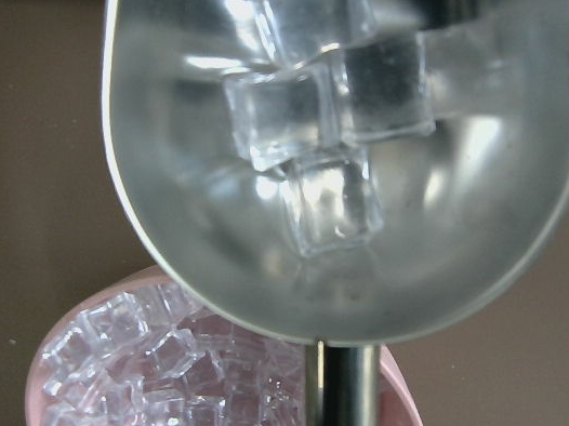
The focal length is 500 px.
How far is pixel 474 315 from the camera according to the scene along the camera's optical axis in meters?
0.30

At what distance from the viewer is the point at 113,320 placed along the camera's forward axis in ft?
0.86

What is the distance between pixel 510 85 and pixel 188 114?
88 mm

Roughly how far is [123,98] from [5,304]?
298 mm

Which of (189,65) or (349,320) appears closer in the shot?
(349,320)

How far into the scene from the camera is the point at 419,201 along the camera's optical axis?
139 millimetres

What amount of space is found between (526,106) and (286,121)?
6.6 cm

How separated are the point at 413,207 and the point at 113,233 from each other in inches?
9.33

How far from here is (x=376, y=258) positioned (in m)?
0.14

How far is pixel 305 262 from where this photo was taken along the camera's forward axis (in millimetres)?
133

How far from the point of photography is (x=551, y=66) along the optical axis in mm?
143

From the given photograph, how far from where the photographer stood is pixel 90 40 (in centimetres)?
28.5

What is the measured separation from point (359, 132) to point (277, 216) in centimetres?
3.2

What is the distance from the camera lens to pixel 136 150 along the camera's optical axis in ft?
0.42

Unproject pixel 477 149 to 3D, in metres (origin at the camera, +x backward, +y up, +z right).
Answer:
(-0.140, 0.018, 0.054)

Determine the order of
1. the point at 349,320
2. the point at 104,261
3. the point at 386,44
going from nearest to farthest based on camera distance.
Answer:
1. the point at 349,320
2. the point at 386,44
3. the point at 104,261

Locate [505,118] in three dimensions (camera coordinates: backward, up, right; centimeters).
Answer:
(-13.8, 2.6, 6.1)

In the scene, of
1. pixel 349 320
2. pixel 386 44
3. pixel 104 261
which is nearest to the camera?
pixel 349 320

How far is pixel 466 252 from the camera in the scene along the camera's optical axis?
0.14 meters

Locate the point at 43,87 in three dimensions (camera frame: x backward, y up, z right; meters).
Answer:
(-0.299, 0.075, -0.144)

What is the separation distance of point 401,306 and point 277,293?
0.03 meters

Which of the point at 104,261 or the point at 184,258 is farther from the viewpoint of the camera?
the point at 104,261
